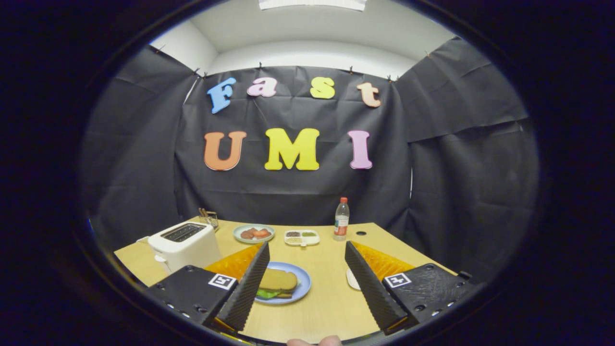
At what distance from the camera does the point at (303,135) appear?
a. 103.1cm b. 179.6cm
a. 103.1cm
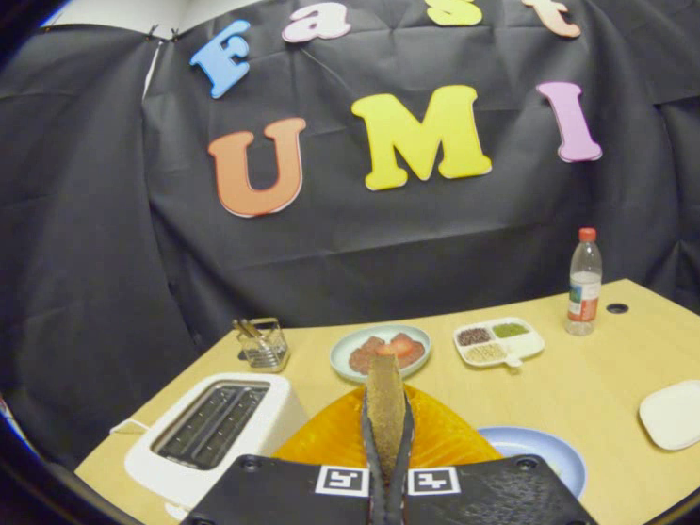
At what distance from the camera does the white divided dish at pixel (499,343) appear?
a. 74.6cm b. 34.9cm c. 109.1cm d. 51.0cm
d. 51.0cm
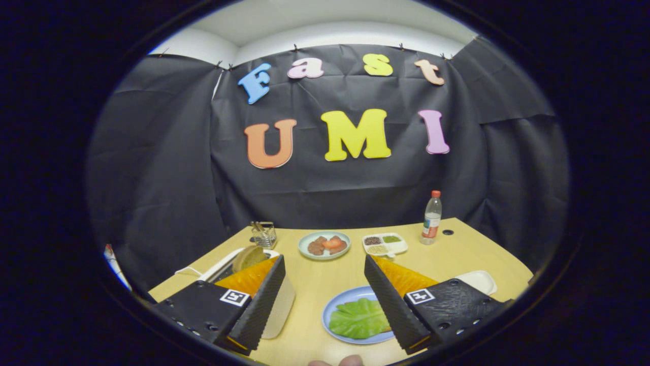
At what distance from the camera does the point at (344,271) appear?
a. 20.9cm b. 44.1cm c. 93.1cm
b. 44.1cm
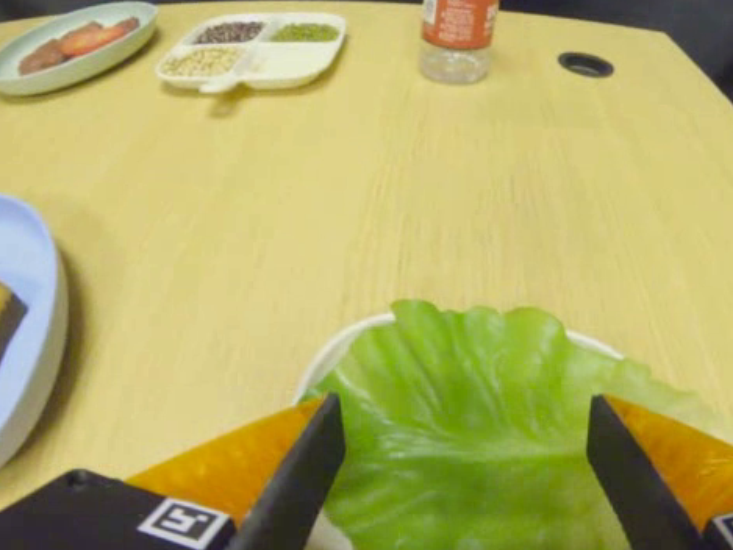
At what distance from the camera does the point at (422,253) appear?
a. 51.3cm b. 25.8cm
b. 25.8cm
